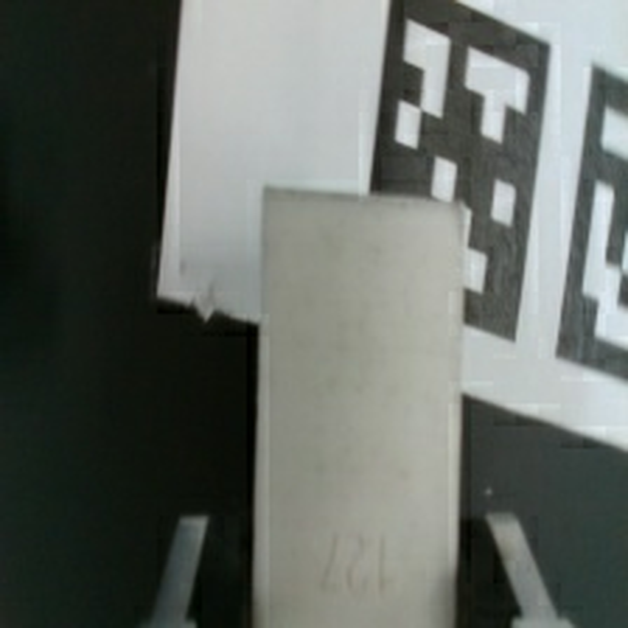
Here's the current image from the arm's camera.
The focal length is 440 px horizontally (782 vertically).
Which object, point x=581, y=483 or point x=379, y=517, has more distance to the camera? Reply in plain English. Point x=581, y=483 is further away.
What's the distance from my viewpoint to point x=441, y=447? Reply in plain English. The camera is 103 mm from point x=441, y=447.
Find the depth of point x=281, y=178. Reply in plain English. Around 117 mm.
